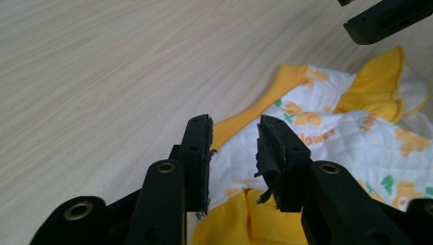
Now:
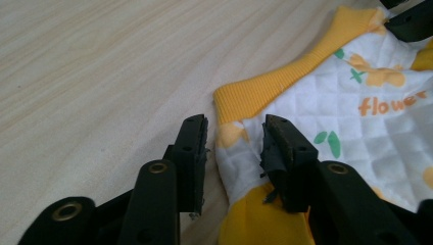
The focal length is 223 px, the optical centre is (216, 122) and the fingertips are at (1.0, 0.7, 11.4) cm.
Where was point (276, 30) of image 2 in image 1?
[234, 84]
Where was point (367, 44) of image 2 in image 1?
[299, 94]
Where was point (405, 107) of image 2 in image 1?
[323, 140]
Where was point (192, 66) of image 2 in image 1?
[171, 117]
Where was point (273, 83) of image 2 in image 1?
[230, 126]
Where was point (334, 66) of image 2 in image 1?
[273, 112]
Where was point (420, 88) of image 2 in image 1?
[333, 126]
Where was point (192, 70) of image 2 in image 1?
[171, 120]
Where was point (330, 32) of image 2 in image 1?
[274, 84]
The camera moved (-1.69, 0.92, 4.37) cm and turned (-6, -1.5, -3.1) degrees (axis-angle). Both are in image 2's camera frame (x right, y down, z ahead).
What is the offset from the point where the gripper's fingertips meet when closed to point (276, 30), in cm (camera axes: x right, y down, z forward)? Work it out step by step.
Match in image 1: (234, 84)
Lens distortion: small
Without the rotation = (234, 84) rotated by (6, 1.5, 3.1) degrees = (243, 61)
Parallax in x = 243 - 276 = -33 px
Pixels from centre = 243 - 216 = 27 px
Depth = (focal length * move right - pixels from centre * move ahead) / parallax = (223 * (-1.69) - 27 * 4.37) / (-33) = (-376.87 - 117.99) / (-33) = -494.86 / (-33) = 15.0 cm
Right of the camera = (x - centre x) * depth / focal length = (276 - 216) * 15.0 / 223 = 4.0 cm
Down from the camera = (y - centre y) * depth / focal length = (30 - 122) * 15.0 / 223 = -6.2 cm
From the fingertips = (right, down, depth) - fingertips = (4.0, -6.2, 15.0) - (1.0, 0.7, 11.4) = (3.0, -6.9, 3.6) cm
Between the fingers? no
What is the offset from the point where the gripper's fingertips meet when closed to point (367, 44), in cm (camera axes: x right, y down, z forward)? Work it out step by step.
Match in image 1: (299, 94)
Lens distortion: small
Without the rotation = (299, 94) rotated by (6, 1.5, 3.1) degrees = (309, 74)
Parallax in x = 309 - 367 = -58 px
Pixels from centre = 309 - 216 = 93 px
Depth = (focal length * move right - pixels from centre * move ahead) / parallax = (223 * (-1.69) - 93 * 4.37) / (-58) = (-376.87 - 406.41) / (-58) = -783.28 / (-58) = 13.5 cm
Right of the camera = (x - centre x) * depth / focal length = (367 - 216) * 13.5 / 223 = 9.1 cm
Down from the camera = (y - centre y) * depth / focal length = (44 - 122) * 13.5 / 223 = -4.7 cm
From the fingertips = (right, down, depth) - fingertips = (9.1, -4.7, 13.5) - (1.0, 0.7, 11.4) = (8.1, -5.4, 2.1) cm
Between the fingers? no
